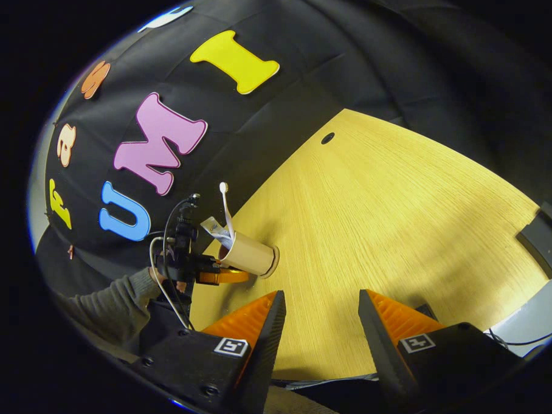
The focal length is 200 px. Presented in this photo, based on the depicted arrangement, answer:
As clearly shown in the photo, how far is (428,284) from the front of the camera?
0.472 feet

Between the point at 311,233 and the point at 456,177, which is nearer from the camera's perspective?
the point at 456,177

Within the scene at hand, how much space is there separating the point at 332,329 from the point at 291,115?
2.278 feet

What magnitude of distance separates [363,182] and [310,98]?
1.515 ft

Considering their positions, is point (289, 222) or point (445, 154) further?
point (289, 222)

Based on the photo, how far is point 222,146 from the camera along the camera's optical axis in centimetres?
66.8

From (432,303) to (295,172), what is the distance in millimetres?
538

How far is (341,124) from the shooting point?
0.535 m

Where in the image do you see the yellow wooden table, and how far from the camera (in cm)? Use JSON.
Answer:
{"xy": [408, 216], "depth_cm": 21.2}

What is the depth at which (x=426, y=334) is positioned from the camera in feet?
0.166

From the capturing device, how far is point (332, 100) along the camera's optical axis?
58.5 centimetres

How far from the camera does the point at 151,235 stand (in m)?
0.857

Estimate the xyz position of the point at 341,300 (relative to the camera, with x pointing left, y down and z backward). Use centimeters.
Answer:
(-8.5, 14.7, -23.0)

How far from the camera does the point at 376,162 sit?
31.9 centimetres

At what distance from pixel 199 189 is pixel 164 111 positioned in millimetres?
388

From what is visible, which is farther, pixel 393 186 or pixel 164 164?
pixel 164 164

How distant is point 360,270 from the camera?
0.765ft

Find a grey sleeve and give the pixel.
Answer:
(110, 301)

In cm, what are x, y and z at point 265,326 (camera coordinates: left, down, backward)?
(1.0, 7.8, -9.5)
